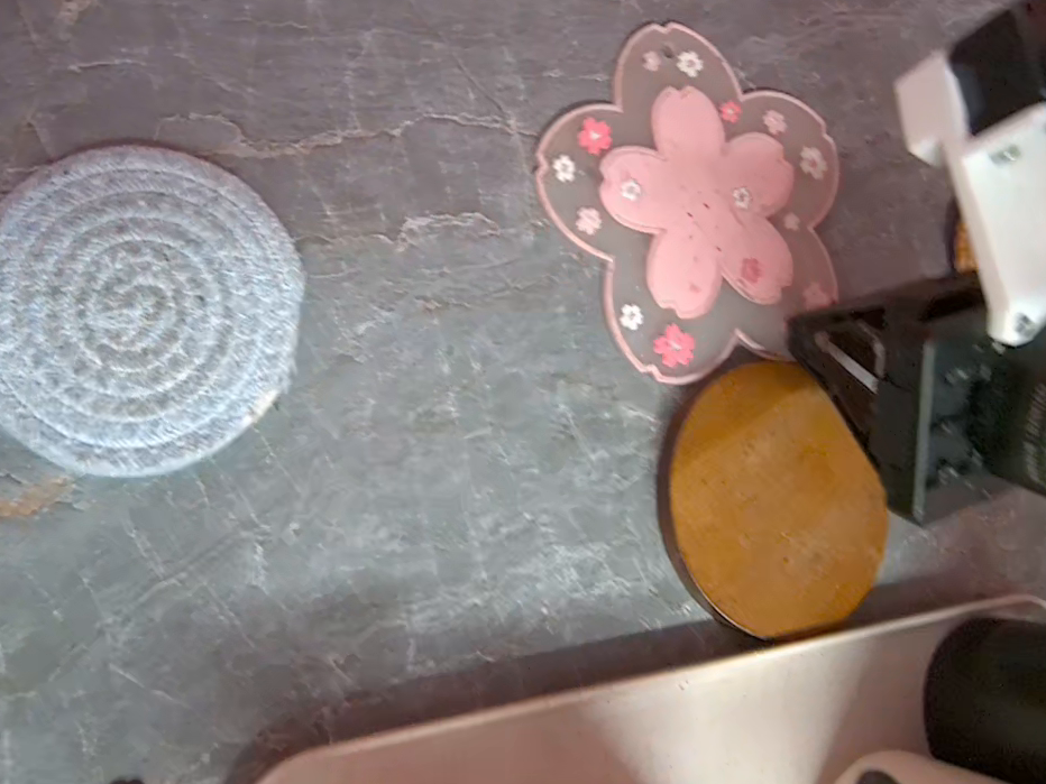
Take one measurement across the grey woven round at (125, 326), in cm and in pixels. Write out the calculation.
Actual size ≈ 10.6 cm
Endpoints: (108, 475), (146, 149)
Size in the image = √((146 - 108)² + (475 - 149)²) = 328 px
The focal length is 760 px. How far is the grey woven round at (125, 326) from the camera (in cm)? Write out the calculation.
Depth = focal length × actual size / size in the image = 760 × 10.6 / 328 = 24.6 cm
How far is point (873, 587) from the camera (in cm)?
34.1
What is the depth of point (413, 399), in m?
0.286
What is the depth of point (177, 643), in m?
0.249
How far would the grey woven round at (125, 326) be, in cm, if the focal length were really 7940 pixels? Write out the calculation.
Depth = focal length × actual size / size in the image = 7940 × 10.6 / 328 = 256.6 cm
